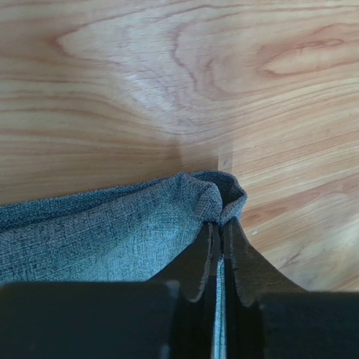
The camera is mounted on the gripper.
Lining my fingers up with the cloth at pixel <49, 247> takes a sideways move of 7.1 cm to the left.
